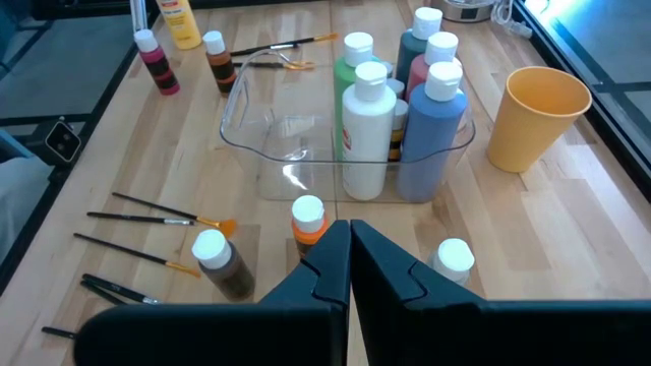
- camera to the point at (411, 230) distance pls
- 37.1cm
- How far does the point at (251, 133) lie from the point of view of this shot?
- 47.7cm
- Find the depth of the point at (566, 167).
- 41.1cm
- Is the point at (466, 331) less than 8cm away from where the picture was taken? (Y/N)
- Y
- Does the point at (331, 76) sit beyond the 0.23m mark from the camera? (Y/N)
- Y
